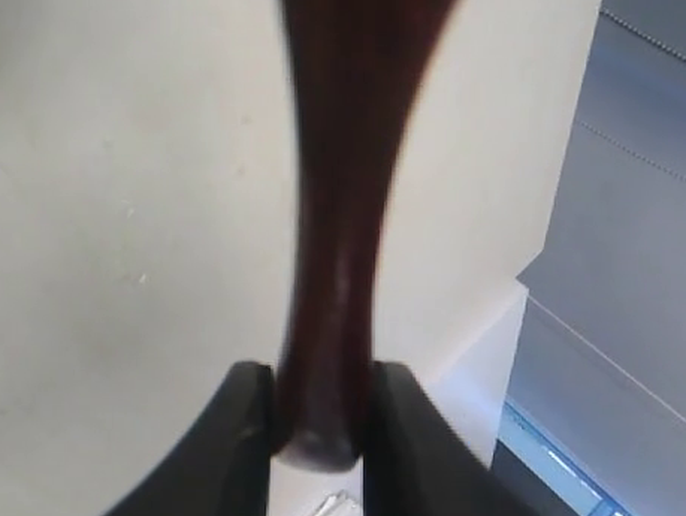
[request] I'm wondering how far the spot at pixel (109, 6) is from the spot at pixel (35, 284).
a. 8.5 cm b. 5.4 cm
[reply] a.
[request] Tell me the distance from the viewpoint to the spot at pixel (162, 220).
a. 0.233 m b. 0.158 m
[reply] a.
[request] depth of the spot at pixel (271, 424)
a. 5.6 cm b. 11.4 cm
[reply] b.
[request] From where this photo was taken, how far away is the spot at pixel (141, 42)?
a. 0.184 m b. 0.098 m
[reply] a.
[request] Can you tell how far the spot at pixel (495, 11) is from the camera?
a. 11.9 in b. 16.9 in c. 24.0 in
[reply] a.
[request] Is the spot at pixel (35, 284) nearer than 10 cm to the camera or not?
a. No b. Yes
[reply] a.
